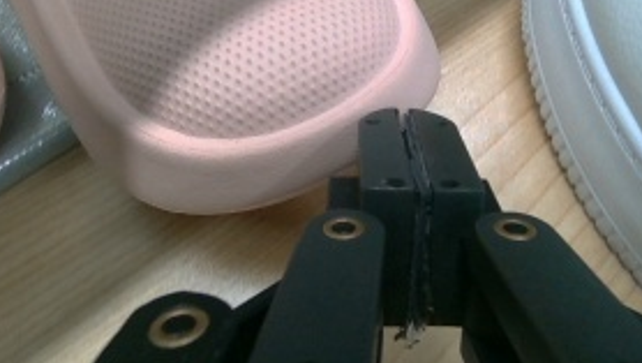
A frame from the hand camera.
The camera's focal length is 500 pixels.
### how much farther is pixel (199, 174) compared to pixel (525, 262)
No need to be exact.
26 millimeters

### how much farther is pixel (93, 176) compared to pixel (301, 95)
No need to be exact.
51 millimeters

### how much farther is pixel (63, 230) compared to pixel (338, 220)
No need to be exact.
59 millimeters

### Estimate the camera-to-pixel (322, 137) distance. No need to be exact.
91 millimeters

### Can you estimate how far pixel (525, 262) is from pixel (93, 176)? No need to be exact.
118 millimeters

